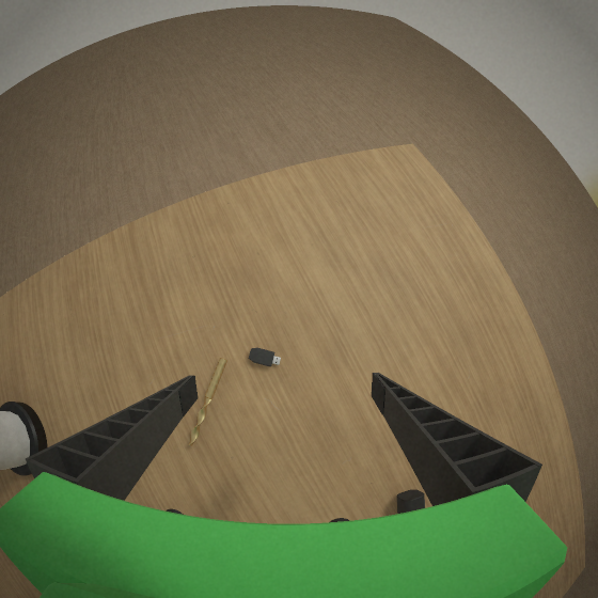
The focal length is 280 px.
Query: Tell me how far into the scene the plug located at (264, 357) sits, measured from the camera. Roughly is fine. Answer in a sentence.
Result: Looking through the camera, the plug located at (264, 357) is about 27 centimeters away.
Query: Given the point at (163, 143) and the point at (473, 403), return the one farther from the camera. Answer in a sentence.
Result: Of the point at (163, 143) and the point at (473, 403), the one sitting further away is the point at (163, 143).
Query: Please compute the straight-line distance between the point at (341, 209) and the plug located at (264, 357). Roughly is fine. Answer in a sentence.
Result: Taking depth into account, the point at (341, 209) and the plug located at (264, 357) are 21 centimeters apart.
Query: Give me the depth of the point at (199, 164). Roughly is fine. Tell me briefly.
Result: The point at (199, 164) sits 124 centimeters from the camera.
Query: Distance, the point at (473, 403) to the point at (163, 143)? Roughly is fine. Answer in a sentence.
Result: A straight line from the point at (473, 403) to the point at (163, 143) would be 169 centimeters long.
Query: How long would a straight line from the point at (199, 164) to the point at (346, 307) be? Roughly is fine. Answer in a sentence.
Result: The distance from the point at (199, 164) to the point at (346, 307) is 127 centimeters.
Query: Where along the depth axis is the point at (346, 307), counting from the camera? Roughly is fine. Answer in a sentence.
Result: Relative to the camera, the point at (346, 307) sits at a depth of 30 centimeters.
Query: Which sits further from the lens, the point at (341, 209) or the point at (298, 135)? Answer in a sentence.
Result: Measured from the camera, the farther of the point at (298, 135) and the point at (341, 209) is the point at (298, 135).
